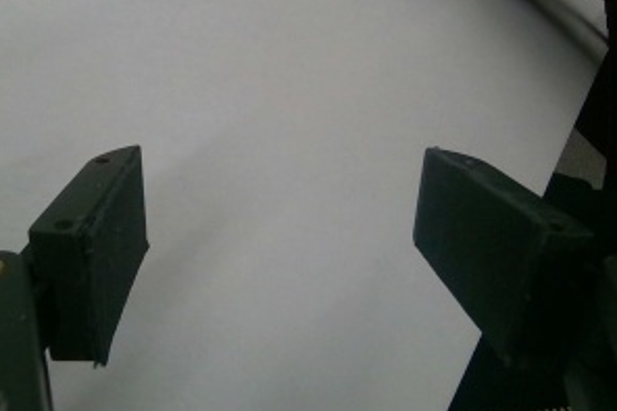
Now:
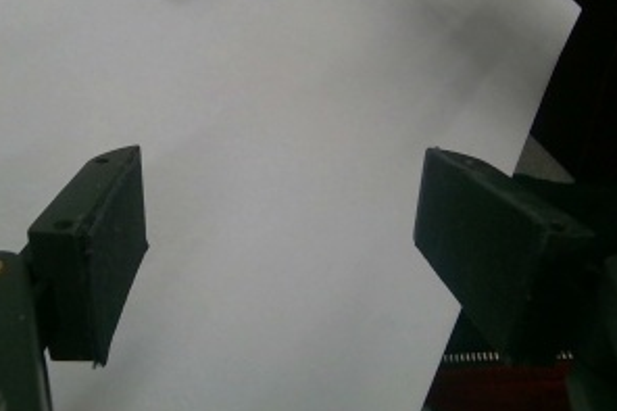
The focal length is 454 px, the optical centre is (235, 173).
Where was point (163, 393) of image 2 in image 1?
[163, 396]
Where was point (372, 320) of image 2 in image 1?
[390, 324]
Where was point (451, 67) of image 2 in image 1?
[487, 53]
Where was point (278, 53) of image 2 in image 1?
[298, 36]
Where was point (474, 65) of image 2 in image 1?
[512, 51]
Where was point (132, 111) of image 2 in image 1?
[140, 98]
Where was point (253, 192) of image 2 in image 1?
[266, 185]
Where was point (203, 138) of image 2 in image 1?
[215, 127]
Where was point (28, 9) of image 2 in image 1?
out of view
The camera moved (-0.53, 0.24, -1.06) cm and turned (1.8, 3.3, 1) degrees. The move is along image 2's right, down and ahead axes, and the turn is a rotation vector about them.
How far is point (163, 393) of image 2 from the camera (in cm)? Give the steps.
Same point in image 1: (163, 396)
Lens distortion: small
Without the rotation = (163, 396) rotated by (-1.8, -3.3, -1) degrees = (139, 418)
Parallax in y = 418 − 393 = 25 px
Pixels from centre = 418 − 173 = 245 px
Depth = (focal length × move down − pixels from centre × move ahead) / parallax = (454 × 0.24 − 245 × (-1.06)) / 25 = (108.96 − (-259.7)) / 25 = 368.66 / 25 = 14.7 cm
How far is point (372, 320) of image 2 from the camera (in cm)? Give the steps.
Same point in image 1: (390, 324)
Lens distortion: small
Without the rotation = (390, 324) rotated by (-1.8, -3.3, -1) degrees = (366, 335)
Parallax in y = 335 − 320 = 15 px
Pixels from centre = 335 − 173 = 162 px
Depth = (focal length × move down − pixels from centre × move ahead) / parallax = (454 × 0.24 − 162 × (-1.06)) / 15 = (108.96 − (-171.72)) / 15 = 280.68 / 15 = 18.7 cm
